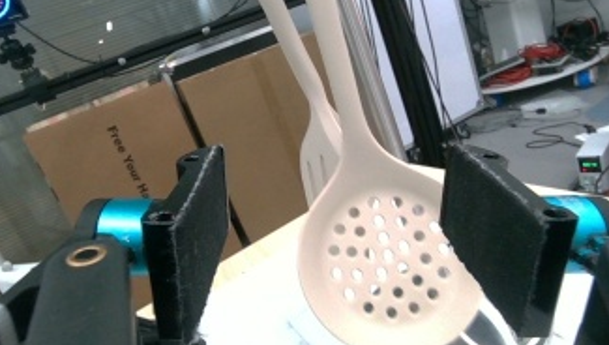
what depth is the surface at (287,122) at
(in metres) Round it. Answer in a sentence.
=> In camera coordinates, the surface at (287,122) has a depth of 2.01 metres.
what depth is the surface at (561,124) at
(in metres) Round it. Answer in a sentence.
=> In camera coordinates, the surface at (561,124) has a depth of 2.09 metres.
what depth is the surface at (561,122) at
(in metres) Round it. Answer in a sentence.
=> In camera coordinates, the surface at (561,122) has a depth of 2.10 metres.
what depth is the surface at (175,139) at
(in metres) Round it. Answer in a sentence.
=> In camera coordinates, the surface at (175,139) has a depth of 1.85 metres.
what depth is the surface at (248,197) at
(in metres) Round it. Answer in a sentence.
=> In camera coordinates, the surface at (248,197) has a depth of 2.01 metres.
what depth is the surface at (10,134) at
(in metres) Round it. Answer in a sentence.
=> In camera coordinates, the surface at (10,134) has a depth of 2.32 metres.
